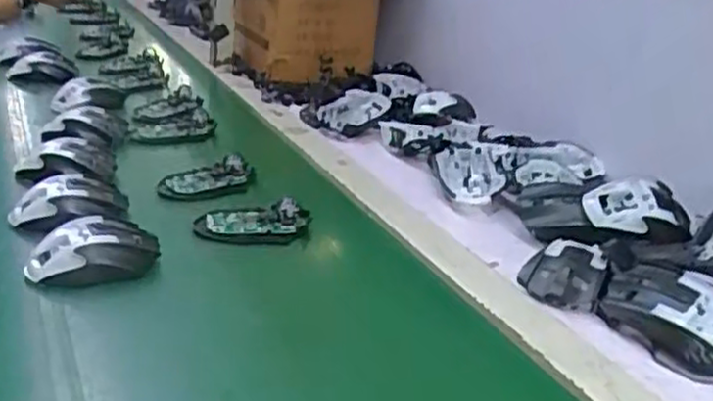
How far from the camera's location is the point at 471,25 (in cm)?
115.6

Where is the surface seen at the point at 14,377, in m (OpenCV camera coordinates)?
(-0.248, 0.129, 0.528)

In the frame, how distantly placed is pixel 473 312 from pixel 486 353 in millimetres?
54

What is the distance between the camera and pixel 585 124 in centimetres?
112.6

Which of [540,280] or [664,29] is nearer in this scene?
[540,280]

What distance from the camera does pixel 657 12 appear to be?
36.37 inches

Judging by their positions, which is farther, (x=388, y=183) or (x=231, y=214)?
(x=388, y=183)

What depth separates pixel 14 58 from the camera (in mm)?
1204

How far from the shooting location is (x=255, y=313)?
63.0 cm

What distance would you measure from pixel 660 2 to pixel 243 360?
2.170 ft

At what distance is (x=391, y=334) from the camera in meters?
0.605

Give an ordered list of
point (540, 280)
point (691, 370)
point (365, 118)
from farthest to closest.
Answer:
point (365, 118) → point (540, 280) → point (691, 370)

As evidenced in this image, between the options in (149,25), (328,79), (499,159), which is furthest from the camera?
(149,25)

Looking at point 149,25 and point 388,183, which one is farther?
point 149,25

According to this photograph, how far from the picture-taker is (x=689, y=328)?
59.6 centimetres

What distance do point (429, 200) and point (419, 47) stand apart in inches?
19.84

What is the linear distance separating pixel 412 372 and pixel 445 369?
0.085 ft

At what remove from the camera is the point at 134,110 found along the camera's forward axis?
1086 millimetres

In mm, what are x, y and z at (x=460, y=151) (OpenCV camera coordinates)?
(126, -60, 930)

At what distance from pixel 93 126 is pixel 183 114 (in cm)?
14.0

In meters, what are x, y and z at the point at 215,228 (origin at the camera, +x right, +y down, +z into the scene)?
(-0.143, 0.029, 0.755)

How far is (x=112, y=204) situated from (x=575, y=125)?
0.700m

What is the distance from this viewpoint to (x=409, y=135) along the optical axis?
38.99 inches
